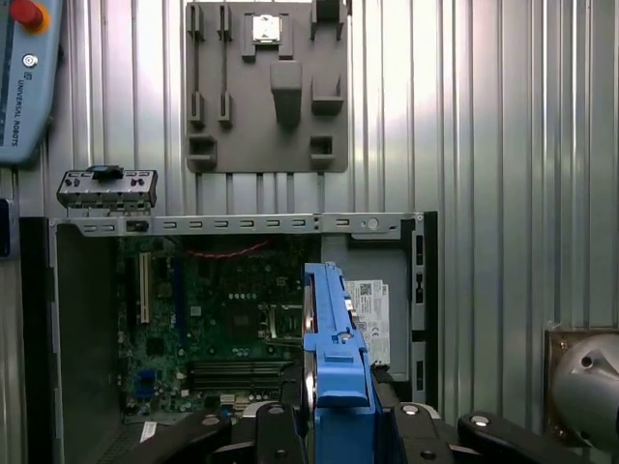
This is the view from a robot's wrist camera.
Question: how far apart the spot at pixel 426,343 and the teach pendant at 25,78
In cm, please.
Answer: 53.9 cm or so.

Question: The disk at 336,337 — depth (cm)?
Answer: 16.0 cm or so.

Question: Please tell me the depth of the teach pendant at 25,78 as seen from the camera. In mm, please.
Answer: Close to 453 mm.

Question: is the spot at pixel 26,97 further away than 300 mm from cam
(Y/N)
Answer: Y.

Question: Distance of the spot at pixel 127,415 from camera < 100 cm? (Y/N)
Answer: Y.

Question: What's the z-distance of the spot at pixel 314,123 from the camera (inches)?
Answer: That's 19.5 in.

